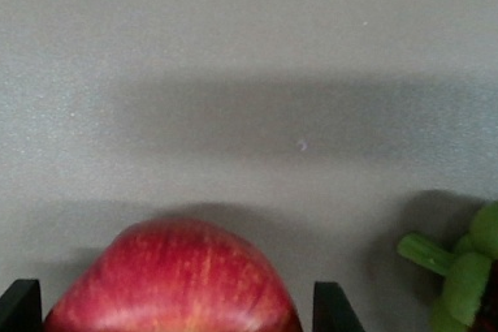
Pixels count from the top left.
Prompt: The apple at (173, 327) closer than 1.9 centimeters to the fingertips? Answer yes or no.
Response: no

